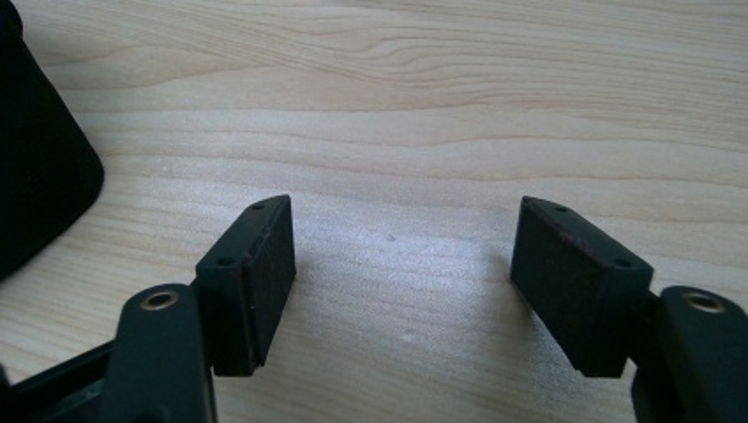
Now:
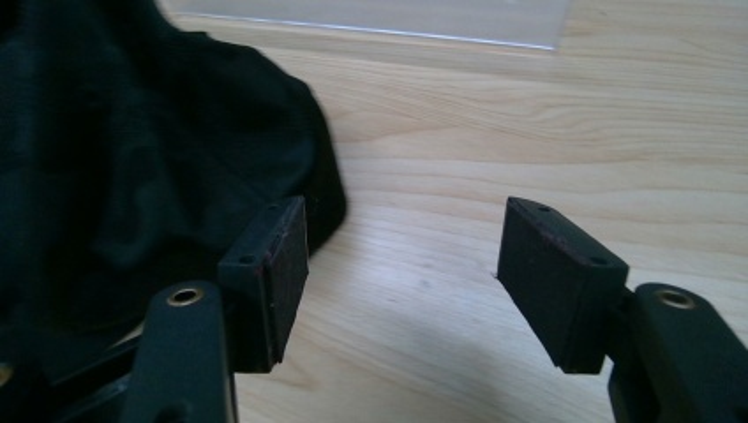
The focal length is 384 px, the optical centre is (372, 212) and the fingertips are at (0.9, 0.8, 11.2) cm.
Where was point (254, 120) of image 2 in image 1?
out of view
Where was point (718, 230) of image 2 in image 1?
[558, 185]
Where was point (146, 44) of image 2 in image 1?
out of view
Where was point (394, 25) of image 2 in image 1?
out of view
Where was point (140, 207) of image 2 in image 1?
out of view
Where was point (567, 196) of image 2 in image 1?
[393, 151]
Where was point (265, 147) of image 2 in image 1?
out of view
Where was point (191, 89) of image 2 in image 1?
out of view
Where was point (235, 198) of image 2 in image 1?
out of view
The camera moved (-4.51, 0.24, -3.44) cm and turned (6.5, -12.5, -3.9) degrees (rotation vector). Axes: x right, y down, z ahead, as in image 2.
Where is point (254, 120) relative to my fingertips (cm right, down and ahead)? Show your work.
Match in image 1: out of view, so can't triangulate
Depth by eye ≈ 13.4 cm
Right of the camera = (x − centre x) × depth / focal length = (254 − 372) × 13.4 / 384 = -4.1 cm
Down from the camera = (y − centre y) × depth / focal length = (120 − 212) × 13.4 / 384 = -3.2 cm
From the fingertips = (right, down, depth) − fingertips = (-4.1, -3.2, 13.4) − (0.9, 0.8, 11.2) = (-5.0, -4.0, 2.2) cm
Would closing now pinch that exact spot? no
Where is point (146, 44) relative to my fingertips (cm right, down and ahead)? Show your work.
Match in image 1: out of view, so can't triangulate
Depth by eye ≈ 12.0 cm
Right of the camera = (x − centre x) × depth / focal length = (146 − 372) × 12.0 / 384 = -7.1 cm
Down from the camera = (y − centre y) × depth / focal length = (44 − 212) × 12.0 / 384 = -5.2 cm
From the fingertips = (right, down, depth) − fingertips = (-7.1, -5.2, 12.0) − (0.9, 0.8, 11.2) = (-8.0, -6.0, 0.8) cm
Would closing now pinch that exact spot? no
